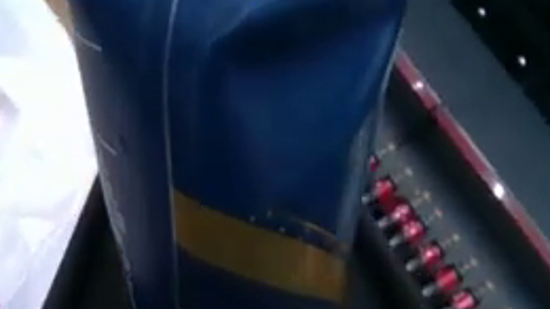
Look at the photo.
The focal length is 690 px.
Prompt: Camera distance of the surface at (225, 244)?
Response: Roughly 6.4 centimeters.

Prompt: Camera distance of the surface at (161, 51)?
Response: Roughly 5.3 centimeters.

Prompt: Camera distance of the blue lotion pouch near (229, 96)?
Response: Roughly 5.5 centimeters.

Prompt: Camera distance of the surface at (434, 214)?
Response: Roughly 183.6 centimeters.

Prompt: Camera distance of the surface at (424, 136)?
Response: Roughly 190.6 centimeters.

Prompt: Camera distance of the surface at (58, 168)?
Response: Roughly 40.3 centimeters.

